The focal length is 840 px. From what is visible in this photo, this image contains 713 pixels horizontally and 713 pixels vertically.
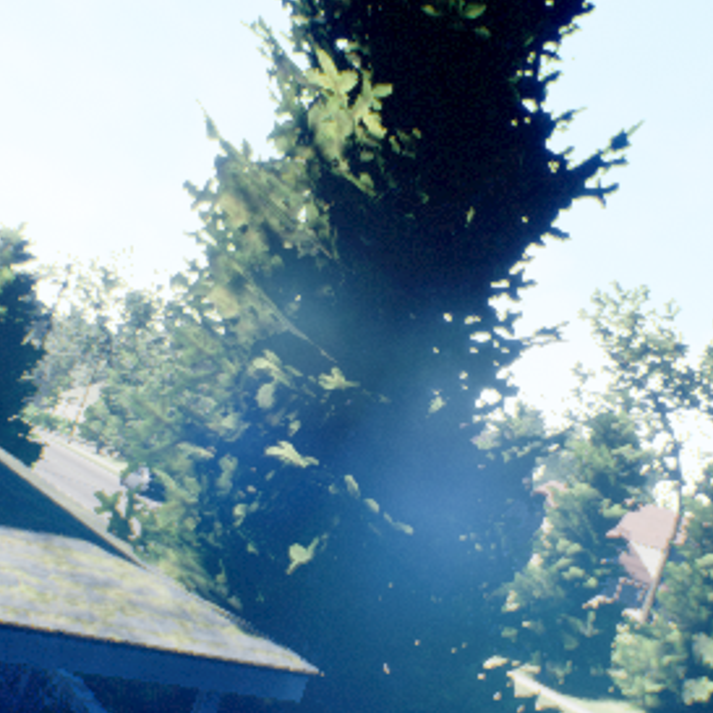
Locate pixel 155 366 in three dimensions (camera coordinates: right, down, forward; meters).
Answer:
(-17.87, 1.08, 74.59)

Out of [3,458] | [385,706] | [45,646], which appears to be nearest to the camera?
[45,646]

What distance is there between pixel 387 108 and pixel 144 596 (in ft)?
20.3

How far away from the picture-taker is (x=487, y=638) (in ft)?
37.8

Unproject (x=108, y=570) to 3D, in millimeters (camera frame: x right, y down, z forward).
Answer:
(-2582, 2247, 8611)

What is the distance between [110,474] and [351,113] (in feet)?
182

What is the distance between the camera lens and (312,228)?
10.3m

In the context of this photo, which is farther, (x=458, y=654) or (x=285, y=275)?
(x=458, y=654)

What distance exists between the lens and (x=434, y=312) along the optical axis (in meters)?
10.9

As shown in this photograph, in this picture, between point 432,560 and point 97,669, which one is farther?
point 432,560

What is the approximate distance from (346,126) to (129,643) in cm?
591

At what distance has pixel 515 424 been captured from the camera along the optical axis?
1475 inches

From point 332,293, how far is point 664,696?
23122 mm

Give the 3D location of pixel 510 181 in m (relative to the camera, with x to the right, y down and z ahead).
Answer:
(1.65, -1.85, 9.03)

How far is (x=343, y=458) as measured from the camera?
36.4ft

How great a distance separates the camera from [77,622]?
23.6 feet

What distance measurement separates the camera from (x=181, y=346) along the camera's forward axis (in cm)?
1129

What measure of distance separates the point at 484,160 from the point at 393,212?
2019mm

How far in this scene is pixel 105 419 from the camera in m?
77.4

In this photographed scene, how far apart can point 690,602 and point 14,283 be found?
26475 millimetres

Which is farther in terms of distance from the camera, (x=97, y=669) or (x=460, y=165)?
(x=460, y=165)

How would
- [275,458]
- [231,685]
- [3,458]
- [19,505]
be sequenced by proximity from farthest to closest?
1. [3,458]
2. [275,458]
3. [19,505]
4. [231,685]

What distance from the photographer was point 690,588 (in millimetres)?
27266
